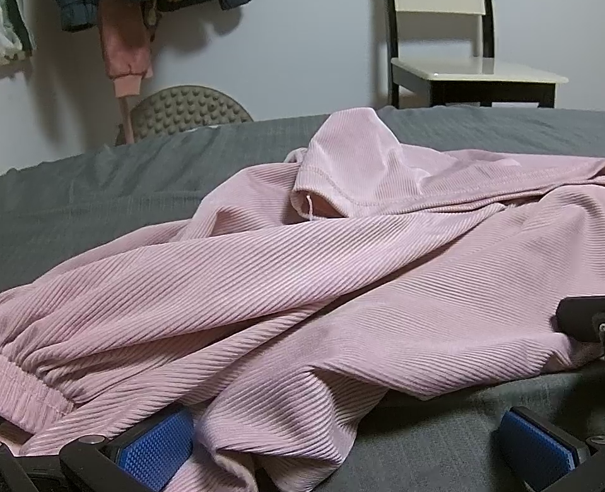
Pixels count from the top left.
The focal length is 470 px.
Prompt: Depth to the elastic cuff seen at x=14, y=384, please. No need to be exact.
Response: 0.13 meters

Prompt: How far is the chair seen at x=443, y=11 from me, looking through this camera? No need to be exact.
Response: 1.34 meters

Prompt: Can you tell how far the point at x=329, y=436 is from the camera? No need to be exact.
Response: 0.11 meters

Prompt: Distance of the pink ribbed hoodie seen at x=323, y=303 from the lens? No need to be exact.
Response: 0.14 meters

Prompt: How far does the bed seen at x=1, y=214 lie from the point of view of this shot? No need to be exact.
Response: 0.33 meters

